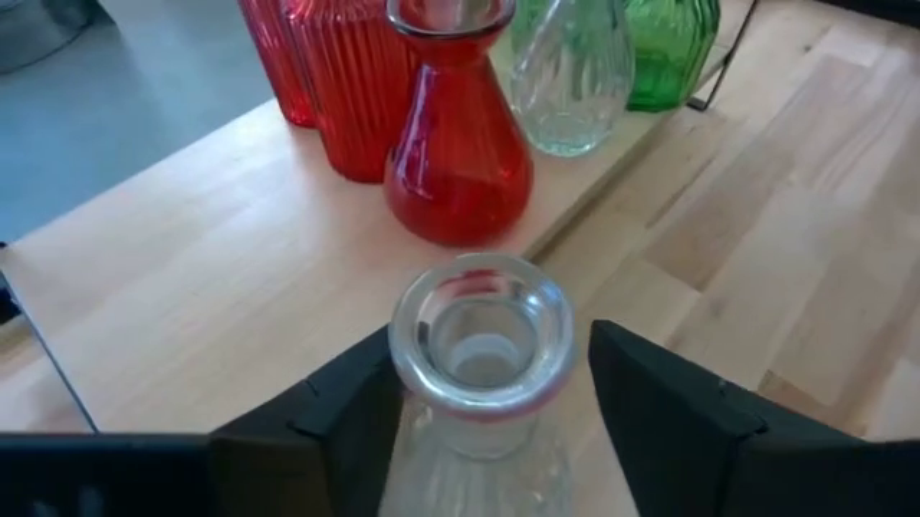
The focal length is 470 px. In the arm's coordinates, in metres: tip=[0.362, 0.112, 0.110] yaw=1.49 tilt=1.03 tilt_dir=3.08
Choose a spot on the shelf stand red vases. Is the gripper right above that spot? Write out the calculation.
Shelf stand red vases: at (459, 158)
Where the gripper would land: (506, 344)
Gap right in the picture ≈ -0.013 m
Gap up in the picture ≈ 0.090 m
Picture right, in the arm's axes = (cos(yaw), sin(yaw)) = (cos(1.49), sin(1.49)) = (0.081, 0.997)
Picture up, in the arm's axes = (-sin(yaw), cos(yaw)) = (-0.997, 0.081)
Move = gap right * picture right + gap up * picture up = -0.013 * (0.081, 0.997) + 0.090 * (-0.997, 0.081) = (-0.091, -0.006) m
Goal = tip + move = (0.362, 0.112) + (-0.091, -0.006) = (0.271, 0.106) m
Distance to move = sqrt((-0.091)^2 + (-0.006)^2) = 0.091 m
Lined up (within 0.02 m)? 0.091 >= 0.02, so no
